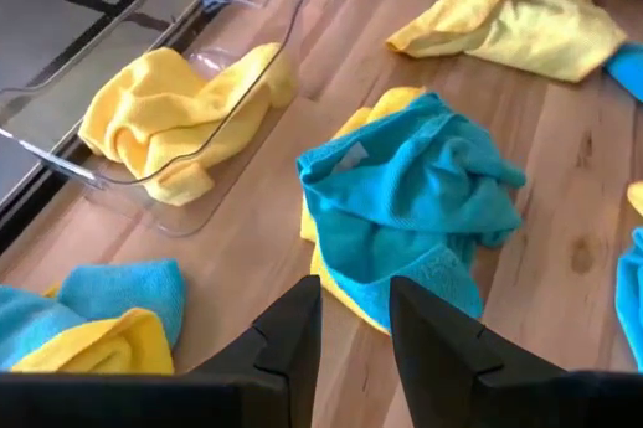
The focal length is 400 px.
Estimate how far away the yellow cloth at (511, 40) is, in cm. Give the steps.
Actual span ≈ 24.4 cm
Edge pixels: (387, 40), (623, 40)
Span in the image = 623 - 387 = 236 px
Distance = focal length · actual span / span in the image = 400 · 24.4 / 236 = 41.4 cm
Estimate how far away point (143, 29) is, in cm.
47.9
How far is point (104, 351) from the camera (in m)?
0.27
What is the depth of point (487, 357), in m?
0.06
